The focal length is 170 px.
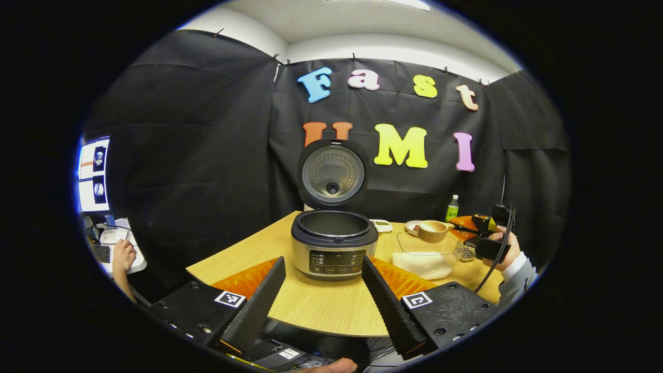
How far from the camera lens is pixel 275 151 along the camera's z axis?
1.023 meters

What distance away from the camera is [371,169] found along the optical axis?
92.6cm

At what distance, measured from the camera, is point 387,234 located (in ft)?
2.198

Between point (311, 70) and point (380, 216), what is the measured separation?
1276 millimetres

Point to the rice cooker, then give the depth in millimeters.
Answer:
(333,244), 323 millimeters

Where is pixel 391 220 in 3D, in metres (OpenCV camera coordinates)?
(0.375, 0.221, 0.930)

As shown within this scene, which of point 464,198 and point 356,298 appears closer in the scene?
point 356,298

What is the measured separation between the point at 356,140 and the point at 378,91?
436mm

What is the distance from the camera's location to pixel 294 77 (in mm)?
970

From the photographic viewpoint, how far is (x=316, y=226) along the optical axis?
39.8 centimetres

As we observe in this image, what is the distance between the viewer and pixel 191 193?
23.90 inches

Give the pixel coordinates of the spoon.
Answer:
(433, 230)

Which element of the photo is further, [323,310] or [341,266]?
[341,266]

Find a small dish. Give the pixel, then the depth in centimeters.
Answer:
(382, 226), 75.8 centimeters

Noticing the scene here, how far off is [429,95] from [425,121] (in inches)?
9.76

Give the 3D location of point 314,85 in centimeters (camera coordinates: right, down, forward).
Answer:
(-11.1, -83.0, 95.7)

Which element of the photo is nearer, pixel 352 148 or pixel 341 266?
pixel 341 266

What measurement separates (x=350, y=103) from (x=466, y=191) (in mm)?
985

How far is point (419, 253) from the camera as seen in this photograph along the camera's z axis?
46.3 cm

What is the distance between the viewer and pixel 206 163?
26.34 inches

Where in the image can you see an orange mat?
[248,277]
